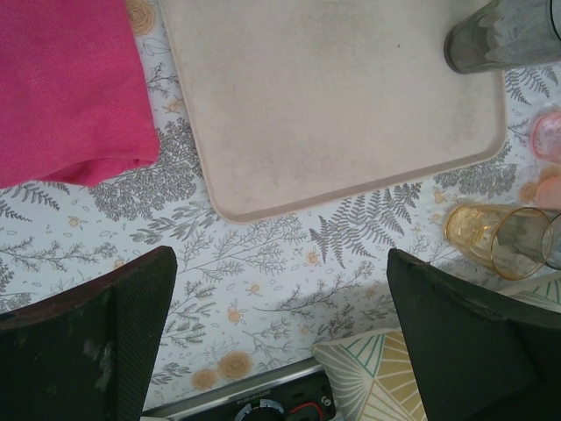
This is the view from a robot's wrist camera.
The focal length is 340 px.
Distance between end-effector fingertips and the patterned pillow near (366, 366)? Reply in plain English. Straight-line range from the fingertips to the patterned pillow near (366, 366): 10.6in.
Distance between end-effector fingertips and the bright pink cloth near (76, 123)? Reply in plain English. Straight-line range from the fingertips to the bright pink cloth: 9.9in.
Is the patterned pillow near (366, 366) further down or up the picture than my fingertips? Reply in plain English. In the picture, the patterned pillow near (366, 366) appears further down.
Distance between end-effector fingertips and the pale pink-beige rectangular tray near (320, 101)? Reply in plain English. Straight-line range from the fingertips to the pale pink-beige rectangular tray: 11.0in.
